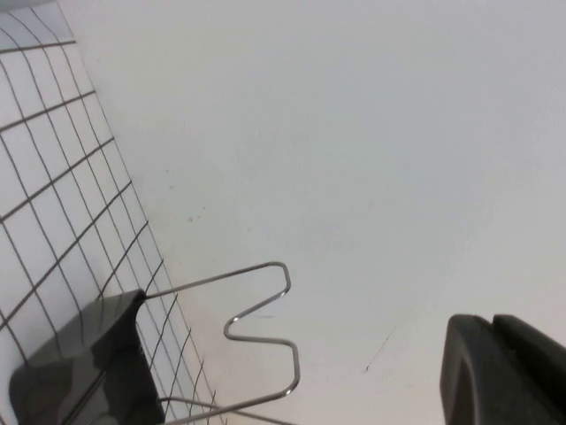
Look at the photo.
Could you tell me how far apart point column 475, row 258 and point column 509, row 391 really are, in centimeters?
59

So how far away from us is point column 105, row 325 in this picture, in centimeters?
39

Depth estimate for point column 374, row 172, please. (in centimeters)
60

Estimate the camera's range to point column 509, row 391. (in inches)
3

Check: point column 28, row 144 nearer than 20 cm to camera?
No.

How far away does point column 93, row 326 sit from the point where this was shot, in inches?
15

